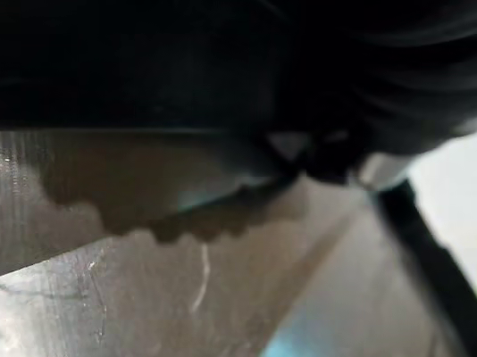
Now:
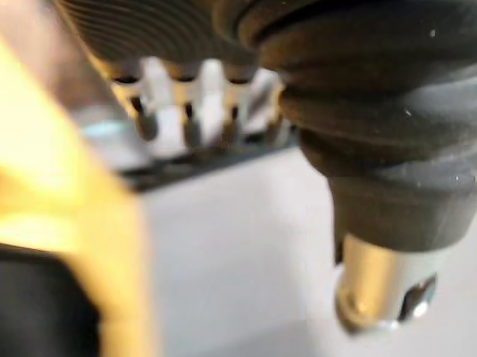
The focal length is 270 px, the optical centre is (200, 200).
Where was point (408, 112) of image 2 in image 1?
moved
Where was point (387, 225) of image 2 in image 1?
on the gripper
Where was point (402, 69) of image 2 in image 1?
on the gripper
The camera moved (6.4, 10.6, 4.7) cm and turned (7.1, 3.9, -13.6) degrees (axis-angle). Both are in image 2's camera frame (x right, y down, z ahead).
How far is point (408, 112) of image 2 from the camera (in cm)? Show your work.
Match in image 1: it moved, so can't triangulate
Estimated depth ≈ 5.7 cm
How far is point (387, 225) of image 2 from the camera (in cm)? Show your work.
Match in image 1: it moves with the camera, so can't triangulate
Estimated depth ≈ 7.8 cm
